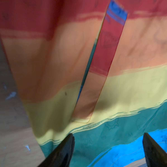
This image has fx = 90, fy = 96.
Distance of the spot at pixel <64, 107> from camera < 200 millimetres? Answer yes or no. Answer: yes
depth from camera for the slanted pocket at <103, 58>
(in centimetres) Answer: 10.4 centimetres, roughly.
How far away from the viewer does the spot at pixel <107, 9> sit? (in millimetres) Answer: About 89 millimetres.
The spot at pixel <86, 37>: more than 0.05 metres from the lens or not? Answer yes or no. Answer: yes
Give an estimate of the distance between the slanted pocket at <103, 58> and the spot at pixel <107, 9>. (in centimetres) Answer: Estimated: 4.4 centimetres.
